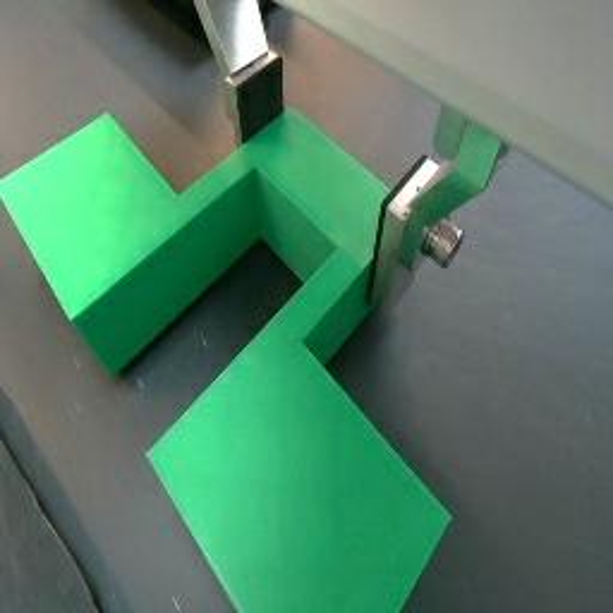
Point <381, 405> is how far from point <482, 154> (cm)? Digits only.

7.3

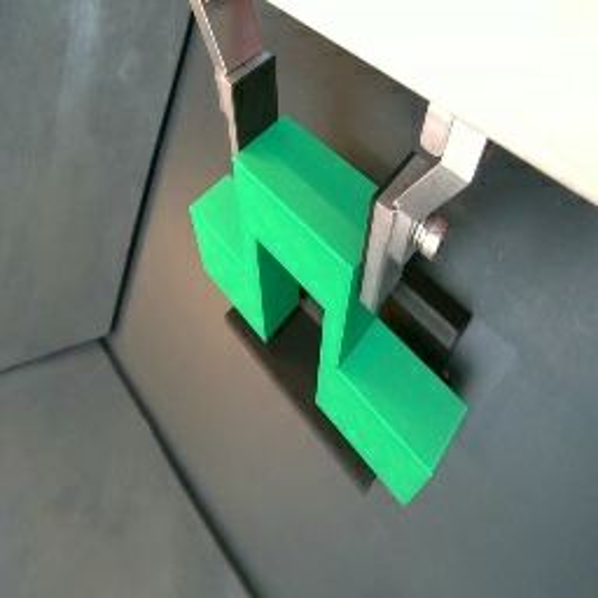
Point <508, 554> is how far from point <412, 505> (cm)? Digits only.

5.1

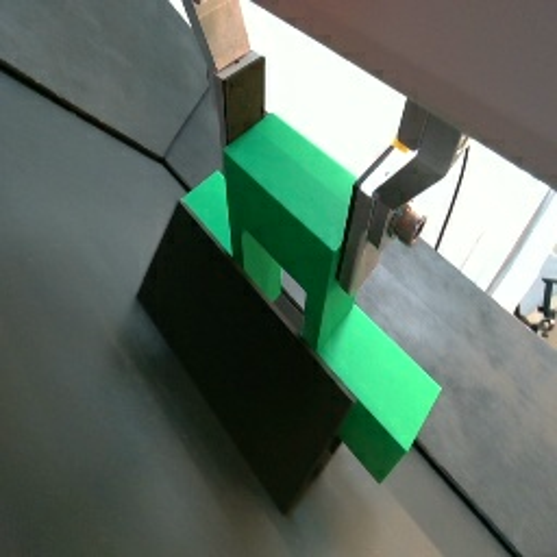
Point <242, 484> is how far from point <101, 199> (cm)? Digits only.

20.4

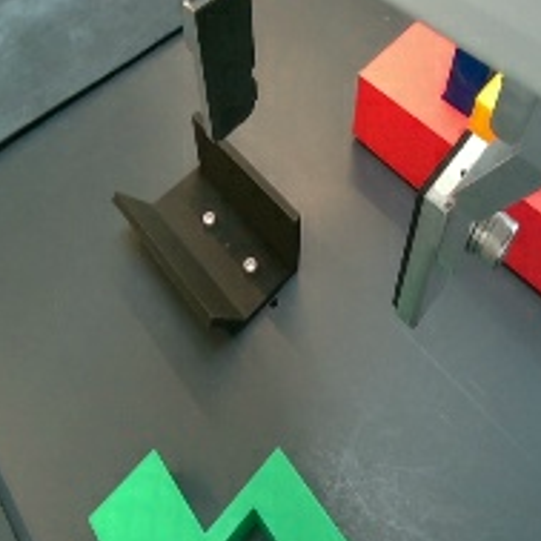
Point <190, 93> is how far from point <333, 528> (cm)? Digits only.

34.7

